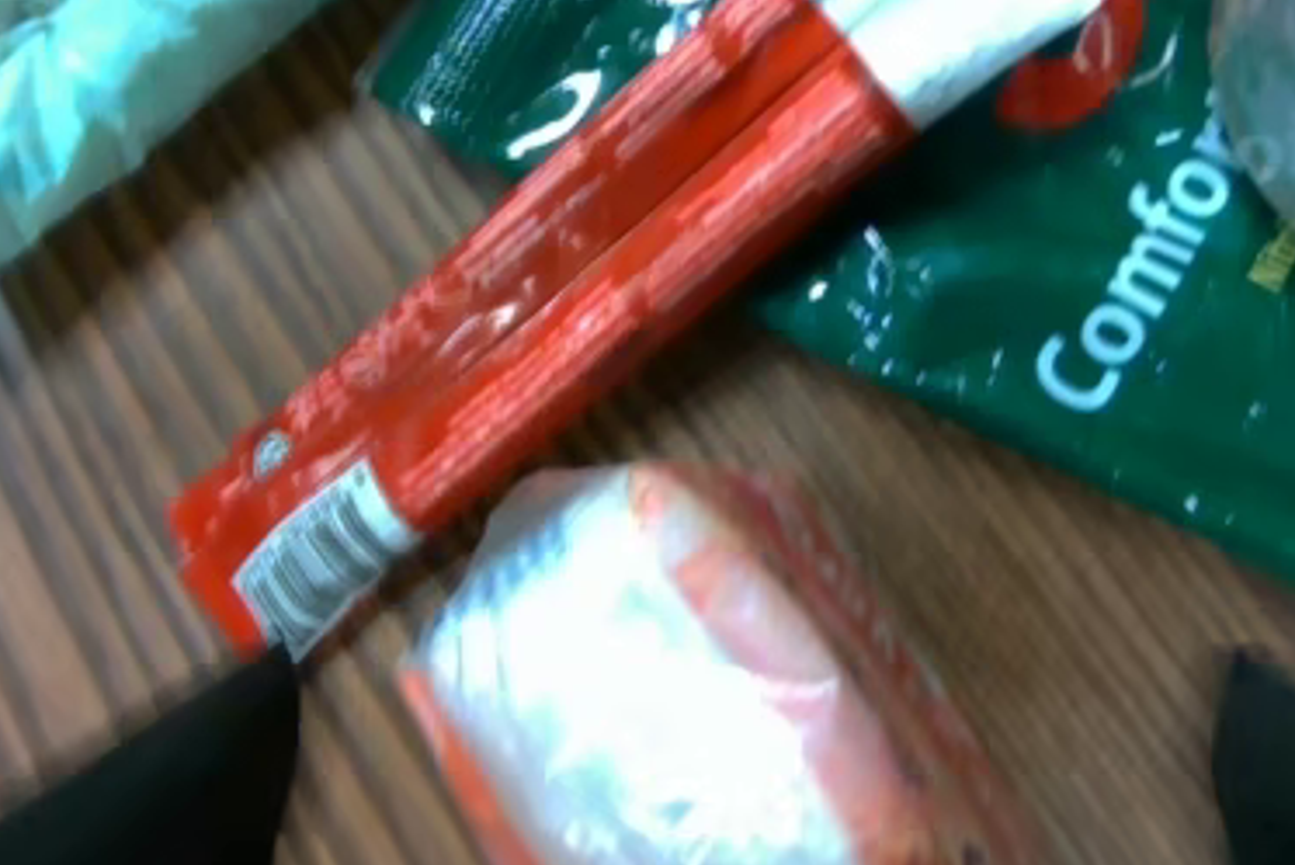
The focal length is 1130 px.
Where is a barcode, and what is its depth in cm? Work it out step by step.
Location: (317, 567)
Opposite edges: (288, 522), (359, 593)
Size in pixels = sqrt((359 - 288)^2 + (593 - 522)^2) = 100 px
Physical size ≈ 1.3 cm
Distance = focal length * physical size / size in pixels = 1130 * 1.3 / 100 = 14.7 cm
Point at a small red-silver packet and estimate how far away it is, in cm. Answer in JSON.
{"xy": [703, 741], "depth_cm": 7.7}
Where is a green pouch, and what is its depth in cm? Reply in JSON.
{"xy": [1064, 283], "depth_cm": 13.5}
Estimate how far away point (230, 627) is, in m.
0.160
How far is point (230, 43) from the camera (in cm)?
15.6
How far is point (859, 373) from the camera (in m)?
0.141
